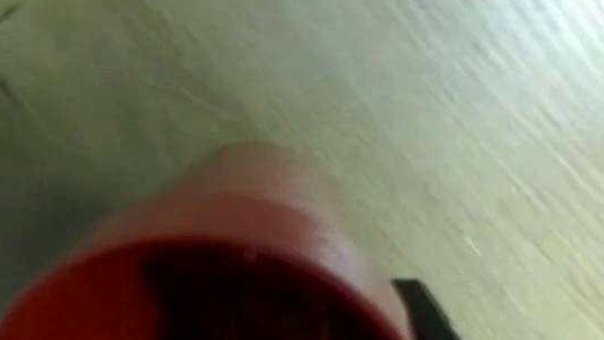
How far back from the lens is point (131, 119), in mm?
308 millimeters

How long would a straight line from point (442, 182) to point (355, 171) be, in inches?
1.3 inches

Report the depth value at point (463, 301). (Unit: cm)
32.6 centimeters

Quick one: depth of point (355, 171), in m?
0.315 meters

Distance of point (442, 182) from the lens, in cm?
31.7 centimeters

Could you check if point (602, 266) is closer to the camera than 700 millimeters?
Yes

